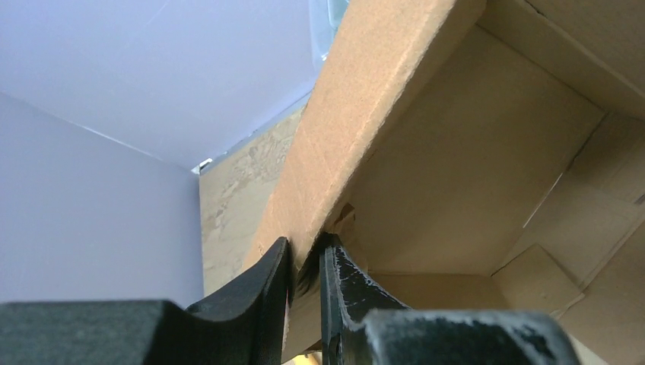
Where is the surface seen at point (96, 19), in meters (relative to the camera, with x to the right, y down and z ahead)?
(-0.296, -0.213, 0.415)

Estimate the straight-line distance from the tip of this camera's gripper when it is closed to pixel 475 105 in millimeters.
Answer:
150

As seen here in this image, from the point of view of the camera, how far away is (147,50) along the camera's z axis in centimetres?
46.4

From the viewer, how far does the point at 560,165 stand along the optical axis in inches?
11.20

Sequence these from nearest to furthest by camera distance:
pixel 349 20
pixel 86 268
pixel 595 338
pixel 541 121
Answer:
pixel 349 20, pixel 541 121, pixel 595 338, pixel 86 268

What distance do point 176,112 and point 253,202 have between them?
20.9 centimetres

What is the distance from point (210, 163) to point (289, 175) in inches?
22.71

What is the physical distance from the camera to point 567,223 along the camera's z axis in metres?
0.29

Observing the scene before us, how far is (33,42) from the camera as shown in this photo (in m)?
0.42

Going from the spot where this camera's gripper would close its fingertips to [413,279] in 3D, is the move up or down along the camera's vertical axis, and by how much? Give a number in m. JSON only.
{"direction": "down", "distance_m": 0.056}

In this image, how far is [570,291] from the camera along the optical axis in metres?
0.29

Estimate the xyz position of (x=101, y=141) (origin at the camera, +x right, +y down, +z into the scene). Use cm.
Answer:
(-39.7, -7.8, 56.7)

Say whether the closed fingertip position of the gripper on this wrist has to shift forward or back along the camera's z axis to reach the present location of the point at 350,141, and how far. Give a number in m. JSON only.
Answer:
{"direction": "back", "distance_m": 0.047}

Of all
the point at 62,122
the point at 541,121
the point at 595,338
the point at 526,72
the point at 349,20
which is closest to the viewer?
the point at 349,20

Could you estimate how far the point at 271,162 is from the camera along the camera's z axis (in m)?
0.56

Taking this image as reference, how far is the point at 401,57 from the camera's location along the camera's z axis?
0.08 meters

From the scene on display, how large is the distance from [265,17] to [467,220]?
0.38 m

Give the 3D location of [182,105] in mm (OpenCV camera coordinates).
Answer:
(-250, -137, 558)

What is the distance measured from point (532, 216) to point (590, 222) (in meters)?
0.04

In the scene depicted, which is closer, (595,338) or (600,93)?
(600,93)

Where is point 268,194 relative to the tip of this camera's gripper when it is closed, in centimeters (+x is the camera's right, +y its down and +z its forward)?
(-8.9, -0.9, 39.5)

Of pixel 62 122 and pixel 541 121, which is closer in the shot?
pixel 541 121

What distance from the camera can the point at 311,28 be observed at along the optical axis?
0.927 ft

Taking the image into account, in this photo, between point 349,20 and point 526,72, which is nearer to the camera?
point 349,20

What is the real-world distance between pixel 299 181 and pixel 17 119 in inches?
22.31

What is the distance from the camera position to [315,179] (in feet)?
0.40

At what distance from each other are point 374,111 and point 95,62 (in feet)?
1.74
